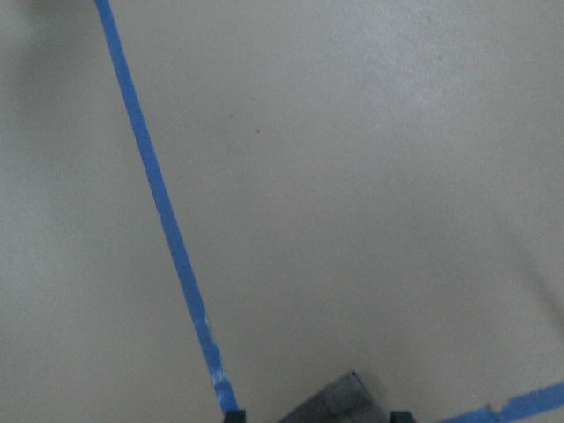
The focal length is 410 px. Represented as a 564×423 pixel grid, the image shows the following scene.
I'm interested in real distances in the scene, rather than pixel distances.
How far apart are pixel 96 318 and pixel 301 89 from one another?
0.198 metres

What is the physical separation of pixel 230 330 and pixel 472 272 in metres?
0.139

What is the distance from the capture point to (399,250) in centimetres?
22.4

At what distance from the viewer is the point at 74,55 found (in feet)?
1.003

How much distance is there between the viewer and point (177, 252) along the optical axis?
258mm

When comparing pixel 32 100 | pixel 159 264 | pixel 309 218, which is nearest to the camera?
pixel 309 218

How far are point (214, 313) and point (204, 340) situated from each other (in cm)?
1.7

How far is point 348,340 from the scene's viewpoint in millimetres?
223

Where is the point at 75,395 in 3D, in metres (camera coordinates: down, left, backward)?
(0.119, 0.133, -0.261)

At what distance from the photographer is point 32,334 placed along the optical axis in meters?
0.277

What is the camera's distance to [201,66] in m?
0.275

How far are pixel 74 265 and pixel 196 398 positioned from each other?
0.122 metres

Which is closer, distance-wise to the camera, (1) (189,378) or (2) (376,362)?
(2) (376,362)

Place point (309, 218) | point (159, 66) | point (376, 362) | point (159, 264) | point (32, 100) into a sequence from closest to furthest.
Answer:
point (376, 362) < point (309, 218) < point (159, 264) < point (159, 66) < point (32, 100)

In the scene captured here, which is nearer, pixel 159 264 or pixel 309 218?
pixel 309 218

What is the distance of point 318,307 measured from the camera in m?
0.231

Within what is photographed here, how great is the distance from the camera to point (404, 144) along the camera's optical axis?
0.233 metres

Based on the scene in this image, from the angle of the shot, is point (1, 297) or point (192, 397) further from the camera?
point (1, 297)

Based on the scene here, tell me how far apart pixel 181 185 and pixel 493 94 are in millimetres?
193

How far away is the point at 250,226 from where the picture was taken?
9.79 inches

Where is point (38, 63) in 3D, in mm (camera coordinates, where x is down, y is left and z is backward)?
(-114, 189, -314)

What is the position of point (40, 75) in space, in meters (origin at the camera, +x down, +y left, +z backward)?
(-0.103, 0.186, -0.311)

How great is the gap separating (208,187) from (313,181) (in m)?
0.068
